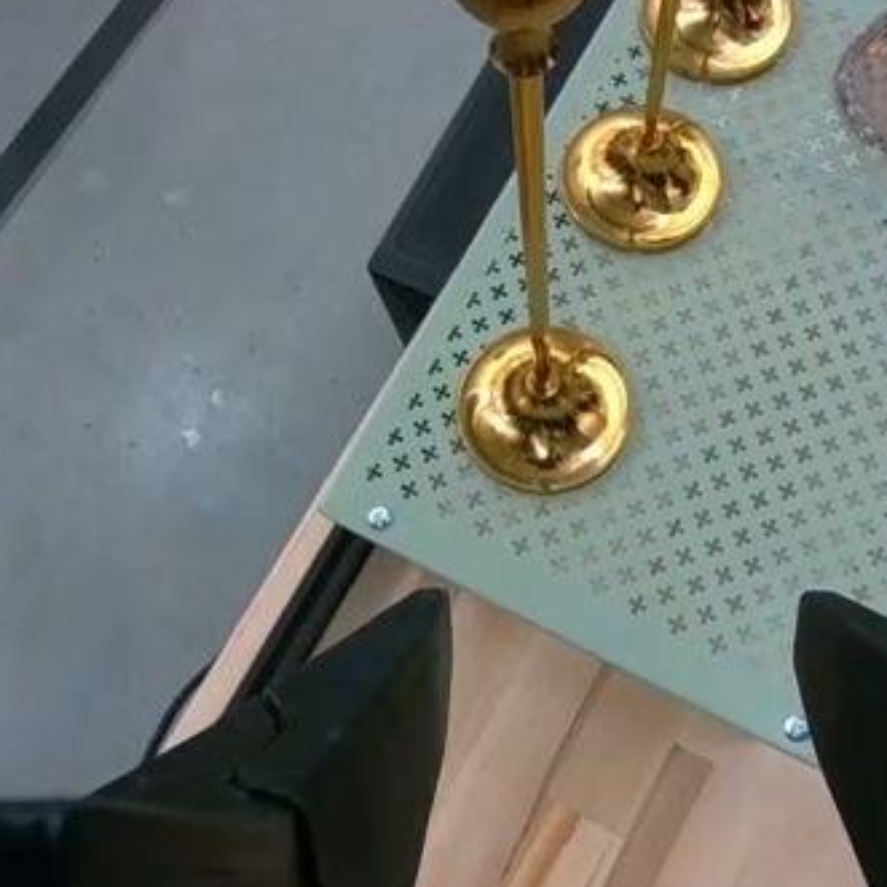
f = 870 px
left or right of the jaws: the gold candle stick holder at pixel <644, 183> Right
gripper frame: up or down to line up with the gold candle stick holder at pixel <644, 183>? Up
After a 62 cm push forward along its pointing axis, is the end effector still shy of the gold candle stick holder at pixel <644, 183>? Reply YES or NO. NO
